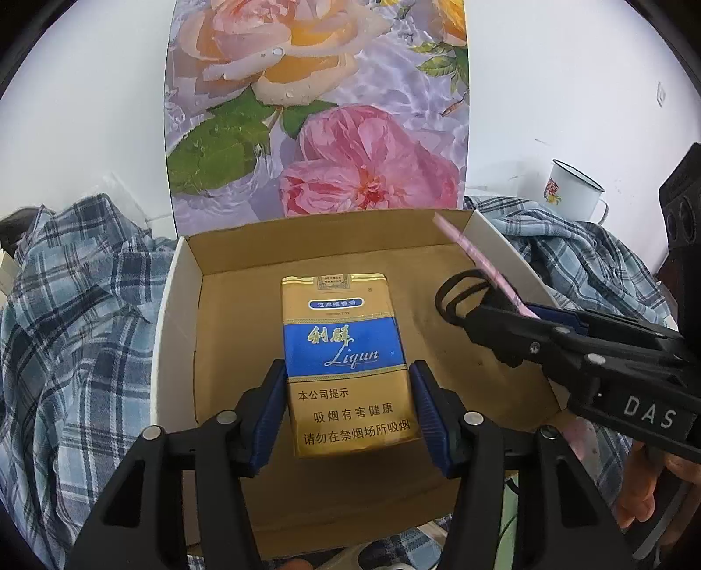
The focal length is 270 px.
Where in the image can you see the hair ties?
(460, 298)

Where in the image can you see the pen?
(486, 265)

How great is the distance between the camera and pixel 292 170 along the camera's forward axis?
0.215 m

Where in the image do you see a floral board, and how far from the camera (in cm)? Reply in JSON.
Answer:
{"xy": [316, 105], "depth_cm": 18.8}

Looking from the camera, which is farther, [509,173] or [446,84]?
[509,173]

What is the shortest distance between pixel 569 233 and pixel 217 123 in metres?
0.346

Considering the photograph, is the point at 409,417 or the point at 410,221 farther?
the point at 410,221

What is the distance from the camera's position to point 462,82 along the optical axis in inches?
7.43

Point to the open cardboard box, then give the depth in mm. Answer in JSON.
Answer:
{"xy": [175, 307], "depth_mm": 130}

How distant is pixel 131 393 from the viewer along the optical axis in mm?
122

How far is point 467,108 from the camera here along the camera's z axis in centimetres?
20.4

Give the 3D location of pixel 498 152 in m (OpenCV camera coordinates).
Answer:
(0.241, -0.233, 0.345)

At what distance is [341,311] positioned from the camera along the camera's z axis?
0.127 meters

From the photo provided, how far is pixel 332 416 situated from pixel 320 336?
0.036 metres

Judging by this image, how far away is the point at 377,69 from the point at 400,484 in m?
0.305

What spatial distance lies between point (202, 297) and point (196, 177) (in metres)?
0.116

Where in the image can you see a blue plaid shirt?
(75,333)

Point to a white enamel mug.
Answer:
(574, 193)

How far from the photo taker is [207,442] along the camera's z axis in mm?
63

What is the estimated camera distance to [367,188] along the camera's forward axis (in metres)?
0.235

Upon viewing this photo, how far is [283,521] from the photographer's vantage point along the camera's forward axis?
9.4cm

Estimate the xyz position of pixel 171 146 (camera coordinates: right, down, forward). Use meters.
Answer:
(-0.162, -0.135, 0.176)

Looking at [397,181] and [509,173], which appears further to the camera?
[509,173]
